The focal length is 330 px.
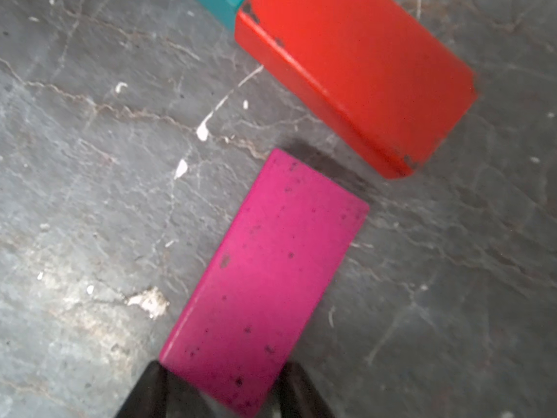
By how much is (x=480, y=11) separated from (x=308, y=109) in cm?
5.7

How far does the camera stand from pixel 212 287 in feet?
0.272

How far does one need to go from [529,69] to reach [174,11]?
10.6 centimetres

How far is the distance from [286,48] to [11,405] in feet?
0.412

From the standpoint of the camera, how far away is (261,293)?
3.32 inches

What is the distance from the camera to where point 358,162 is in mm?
101

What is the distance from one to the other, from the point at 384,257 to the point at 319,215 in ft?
0.098

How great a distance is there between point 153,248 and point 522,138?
11.3 cm

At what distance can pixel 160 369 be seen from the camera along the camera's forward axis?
87mm

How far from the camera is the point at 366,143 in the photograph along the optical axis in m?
0.089

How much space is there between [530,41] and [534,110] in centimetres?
1.9

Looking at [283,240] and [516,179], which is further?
[516,179]

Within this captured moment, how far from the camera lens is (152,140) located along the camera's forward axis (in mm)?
93

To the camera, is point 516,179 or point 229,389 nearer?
point 229,389

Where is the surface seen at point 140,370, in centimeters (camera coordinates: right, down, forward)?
(-4.2, 4.5, 9.6)

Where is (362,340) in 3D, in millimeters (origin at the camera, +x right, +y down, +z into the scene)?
(24, 36, 104)

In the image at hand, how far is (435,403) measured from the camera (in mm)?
107

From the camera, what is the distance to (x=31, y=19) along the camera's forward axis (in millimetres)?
87

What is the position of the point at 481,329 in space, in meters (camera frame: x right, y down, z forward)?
(0.058, 0.032, 0.108)

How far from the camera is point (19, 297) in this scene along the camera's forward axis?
9.0cm

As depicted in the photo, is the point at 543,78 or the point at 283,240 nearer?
the point at 283,240
